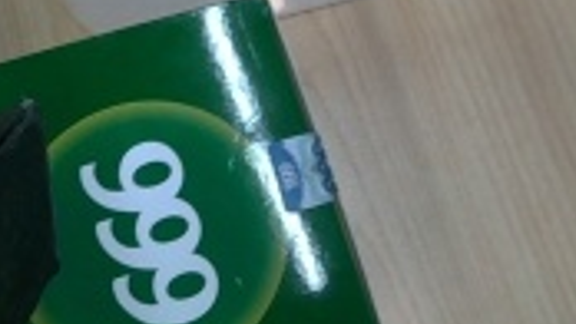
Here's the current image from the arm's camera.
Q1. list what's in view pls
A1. A glossy green box with a small pale blue seal sticker, a light wood-grain surface, a dark object at the left edge and part of something pale at the top.

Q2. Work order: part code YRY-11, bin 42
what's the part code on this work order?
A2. The part code is YRY-11.

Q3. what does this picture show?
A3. It shows a close-up of a glossy green box with large white curved characters, resting on a light wood-grain surface.

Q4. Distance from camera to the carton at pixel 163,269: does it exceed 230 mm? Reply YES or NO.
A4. NO

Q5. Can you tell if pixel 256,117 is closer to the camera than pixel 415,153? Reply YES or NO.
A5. YES

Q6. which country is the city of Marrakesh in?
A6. Morocco

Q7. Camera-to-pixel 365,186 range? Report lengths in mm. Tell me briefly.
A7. About 235 mm.

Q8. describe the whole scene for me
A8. A shiny green box with big white characters inside a yellow-edged circle sits at an angle on a light wood-grain surface. A pale blue and white sticker wraps over its right edge, and light reflects off the top in bright streaks. A dark object, probably part of the gripper, pokes in from the left, and the image is a bit blurry.

